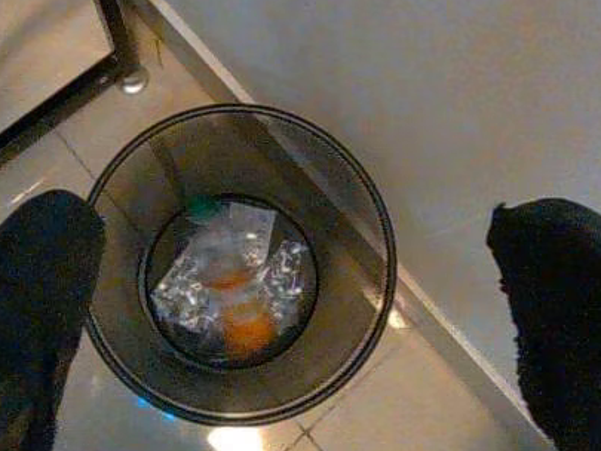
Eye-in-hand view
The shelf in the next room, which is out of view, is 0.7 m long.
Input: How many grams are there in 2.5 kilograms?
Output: There are 2,500 grams in 2.5 kilograms.
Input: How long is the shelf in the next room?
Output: 0.7 m
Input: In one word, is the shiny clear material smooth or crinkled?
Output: Crinkled
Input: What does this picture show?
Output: It shows a view down into a see-through dark bin with clear plastic and some orange and green items inside, standing on a floor between two black gripper fingers.
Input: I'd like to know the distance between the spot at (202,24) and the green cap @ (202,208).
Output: around 8.6 inches
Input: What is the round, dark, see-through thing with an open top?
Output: A waste bin
